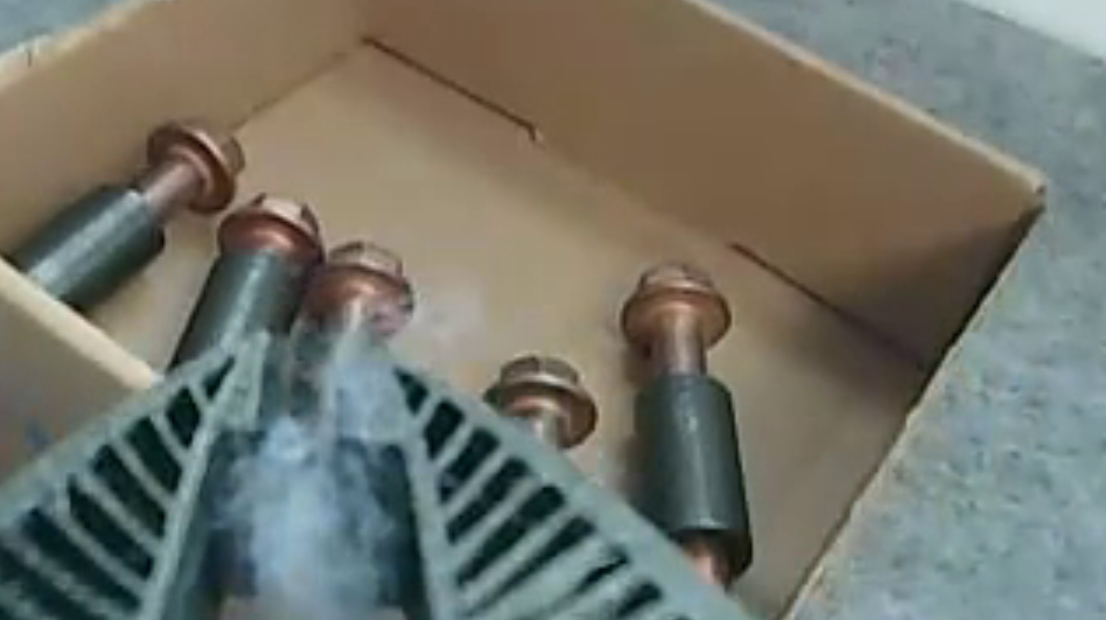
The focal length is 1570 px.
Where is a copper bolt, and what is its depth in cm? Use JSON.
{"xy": [540, 394], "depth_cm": 27.8}
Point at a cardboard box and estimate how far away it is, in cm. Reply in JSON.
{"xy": [495, 99], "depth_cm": 36.0}
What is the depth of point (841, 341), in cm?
32.3
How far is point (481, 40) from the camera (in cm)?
35.5
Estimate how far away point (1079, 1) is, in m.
0.430
